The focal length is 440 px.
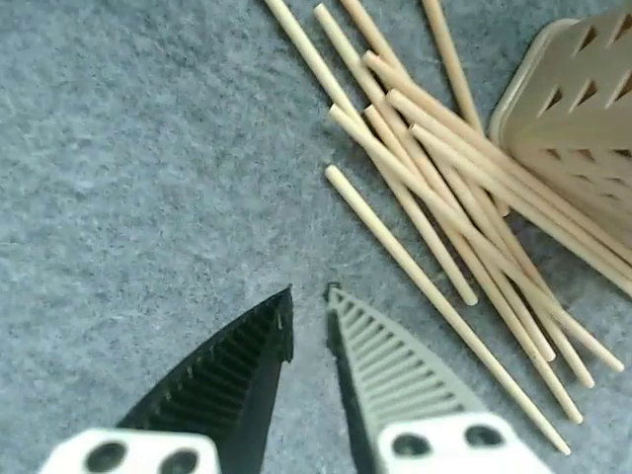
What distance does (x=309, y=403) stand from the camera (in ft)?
0.649

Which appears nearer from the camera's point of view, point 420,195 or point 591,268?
point 420,195

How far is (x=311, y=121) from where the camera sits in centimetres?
17.8

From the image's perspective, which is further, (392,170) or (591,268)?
(591,268)

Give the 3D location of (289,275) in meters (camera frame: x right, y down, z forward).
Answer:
(-0.011, 0.016, 0.186)

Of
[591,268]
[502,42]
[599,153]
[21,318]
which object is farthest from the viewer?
[591,268]

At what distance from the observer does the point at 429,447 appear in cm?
7.3

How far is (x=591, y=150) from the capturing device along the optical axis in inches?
5.72

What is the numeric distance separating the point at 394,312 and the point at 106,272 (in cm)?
12.1

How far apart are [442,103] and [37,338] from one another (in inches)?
7.33

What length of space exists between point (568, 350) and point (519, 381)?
0.091 ft

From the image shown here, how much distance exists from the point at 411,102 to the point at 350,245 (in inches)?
2.47

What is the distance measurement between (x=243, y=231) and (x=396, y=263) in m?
0.069

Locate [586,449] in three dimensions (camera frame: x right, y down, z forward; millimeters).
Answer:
(143, 113, 235)

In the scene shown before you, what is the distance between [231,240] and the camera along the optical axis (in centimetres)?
17.9

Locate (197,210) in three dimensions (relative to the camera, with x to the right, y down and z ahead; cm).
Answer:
(-4.7, -1.0, 17.5)

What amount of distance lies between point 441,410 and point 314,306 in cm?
11.1

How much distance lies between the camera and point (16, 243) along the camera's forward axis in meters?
0.162

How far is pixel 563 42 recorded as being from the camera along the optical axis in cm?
17.8

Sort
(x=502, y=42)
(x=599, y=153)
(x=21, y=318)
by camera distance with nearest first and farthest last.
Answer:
(x=599, y=153), (x=21, y=318), (x=502, y=42)

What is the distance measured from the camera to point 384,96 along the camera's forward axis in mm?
177

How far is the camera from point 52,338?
17.1 cm
